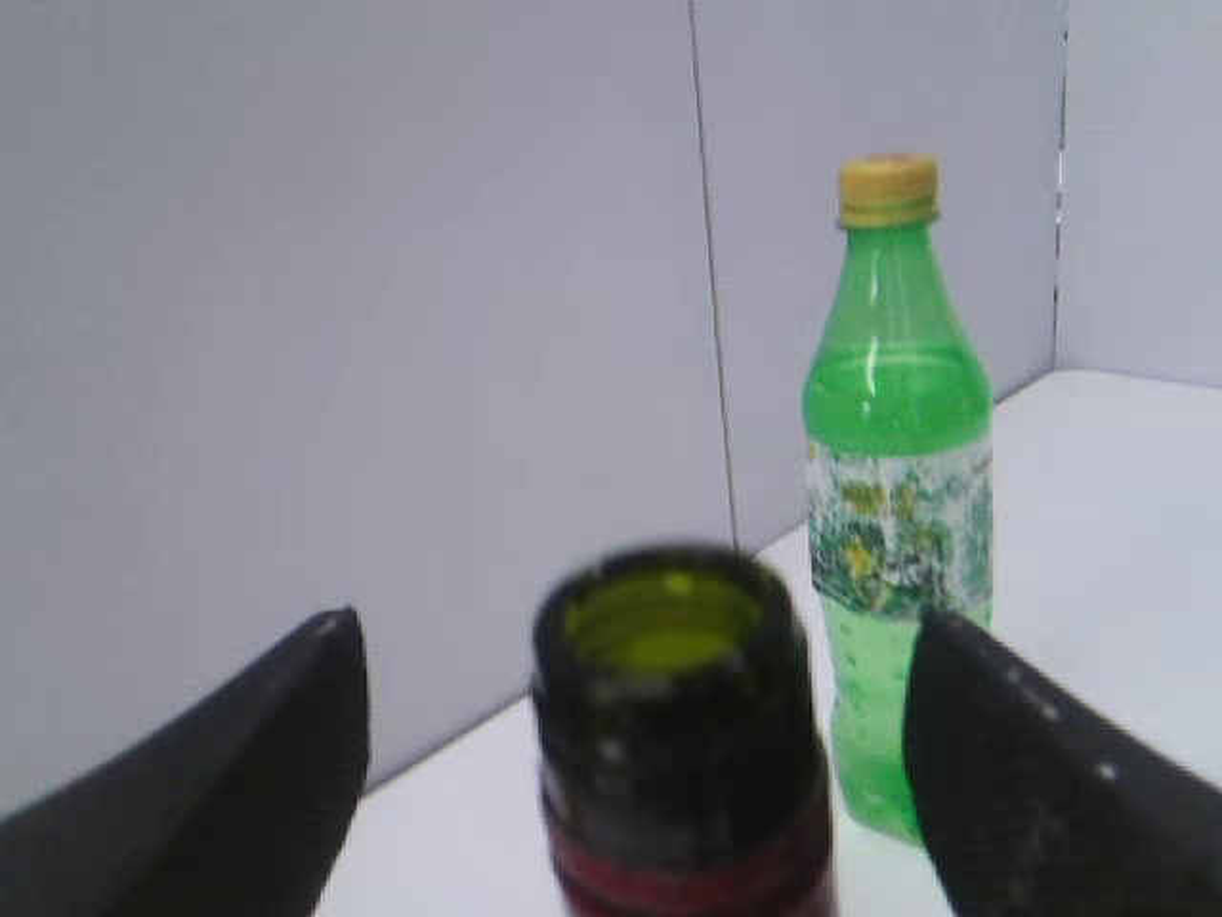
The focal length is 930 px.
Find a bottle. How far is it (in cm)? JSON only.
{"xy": [898, 400], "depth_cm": 30.2}
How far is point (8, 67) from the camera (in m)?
0.289
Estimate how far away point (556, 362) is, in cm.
45.1
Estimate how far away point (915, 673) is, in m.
0.115
